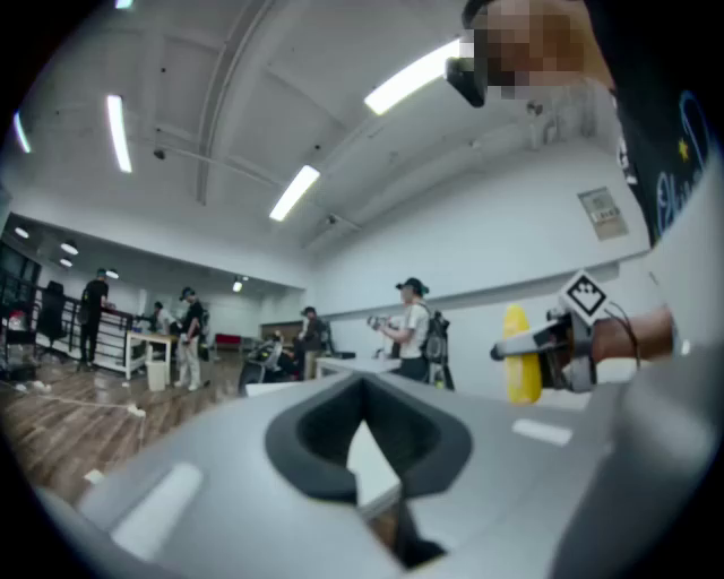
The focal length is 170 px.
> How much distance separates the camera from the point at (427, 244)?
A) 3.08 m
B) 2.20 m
B
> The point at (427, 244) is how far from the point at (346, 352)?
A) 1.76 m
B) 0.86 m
A
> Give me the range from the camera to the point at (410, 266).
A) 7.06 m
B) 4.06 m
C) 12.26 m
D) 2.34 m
D
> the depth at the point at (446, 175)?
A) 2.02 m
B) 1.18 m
A
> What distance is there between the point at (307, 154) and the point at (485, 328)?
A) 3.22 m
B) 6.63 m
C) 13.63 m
A
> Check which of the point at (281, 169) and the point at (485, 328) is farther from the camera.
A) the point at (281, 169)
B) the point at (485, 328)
A
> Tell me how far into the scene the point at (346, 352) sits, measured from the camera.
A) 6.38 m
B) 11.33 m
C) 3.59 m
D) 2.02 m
D
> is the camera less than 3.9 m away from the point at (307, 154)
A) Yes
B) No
A
